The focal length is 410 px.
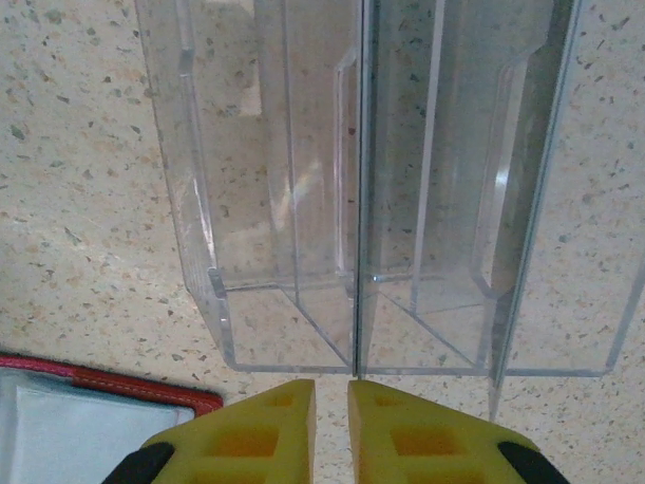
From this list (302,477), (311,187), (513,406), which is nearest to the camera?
(302,477)

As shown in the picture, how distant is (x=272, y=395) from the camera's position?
0.265ft

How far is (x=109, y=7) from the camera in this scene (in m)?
0.11

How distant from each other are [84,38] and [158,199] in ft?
0.16

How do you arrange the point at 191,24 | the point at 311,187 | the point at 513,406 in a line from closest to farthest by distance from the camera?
1. the point at 191,24
2. the point at 311,187
3. the point at 513,406

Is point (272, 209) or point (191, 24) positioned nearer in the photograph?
point (191, 24)

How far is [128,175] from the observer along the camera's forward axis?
0.13m

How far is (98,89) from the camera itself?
0.12 metres

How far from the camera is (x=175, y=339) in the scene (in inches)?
6.25

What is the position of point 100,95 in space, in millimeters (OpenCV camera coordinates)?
(-65, -43, 121)

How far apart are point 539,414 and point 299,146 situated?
0.595 feet

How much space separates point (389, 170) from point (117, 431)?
0.14 metres

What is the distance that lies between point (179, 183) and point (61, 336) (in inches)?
2.98

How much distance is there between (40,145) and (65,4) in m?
0.04

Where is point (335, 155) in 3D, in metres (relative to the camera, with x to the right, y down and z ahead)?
(0.004, -0.028, 0.135)

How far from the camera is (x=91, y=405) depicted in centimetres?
15.4

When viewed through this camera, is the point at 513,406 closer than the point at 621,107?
No

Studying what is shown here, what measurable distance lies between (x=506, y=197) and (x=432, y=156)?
0.102 ft

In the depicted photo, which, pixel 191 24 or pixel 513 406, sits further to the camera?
pixel 513 406

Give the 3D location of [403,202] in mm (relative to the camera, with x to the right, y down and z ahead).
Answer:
(28, -14, 143)

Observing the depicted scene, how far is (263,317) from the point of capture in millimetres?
157

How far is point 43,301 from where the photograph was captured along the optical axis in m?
0.14

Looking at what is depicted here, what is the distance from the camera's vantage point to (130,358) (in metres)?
0.16
